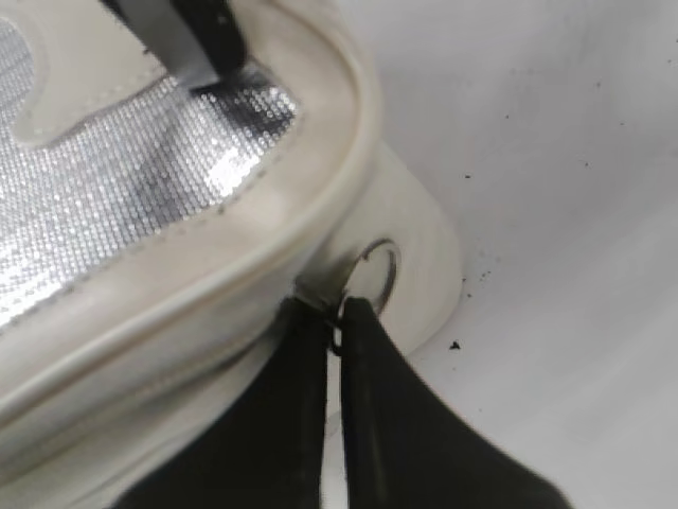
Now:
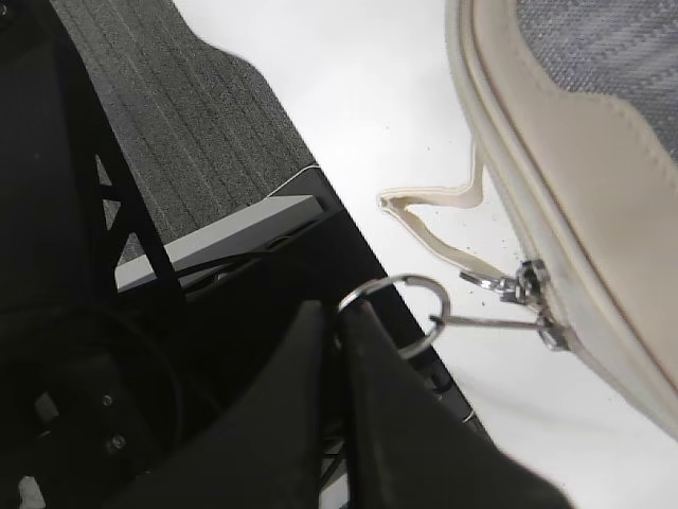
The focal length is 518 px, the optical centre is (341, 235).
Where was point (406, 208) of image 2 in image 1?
out of view
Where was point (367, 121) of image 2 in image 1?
out of view
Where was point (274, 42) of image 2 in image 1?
out of view
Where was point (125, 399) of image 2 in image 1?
out of view
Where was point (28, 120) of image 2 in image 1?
out of view
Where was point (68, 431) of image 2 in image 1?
out of view
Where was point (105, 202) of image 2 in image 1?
out of view
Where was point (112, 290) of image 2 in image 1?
out of view
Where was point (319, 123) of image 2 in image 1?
out of view
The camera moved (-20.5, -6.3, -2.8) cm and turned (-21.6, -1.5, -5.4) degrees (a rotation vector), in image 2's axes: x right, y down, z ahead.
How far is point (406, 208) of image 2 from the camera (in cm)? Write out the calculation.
Same point in image 1: out of view, so can't triangulate
Estimated depth ≈ 28.7 cm
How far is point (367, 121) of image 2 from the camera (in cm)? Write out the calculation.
Same point in image 1: out of view, so can't triangulate
Estimated depth ≈ 29.7 cm
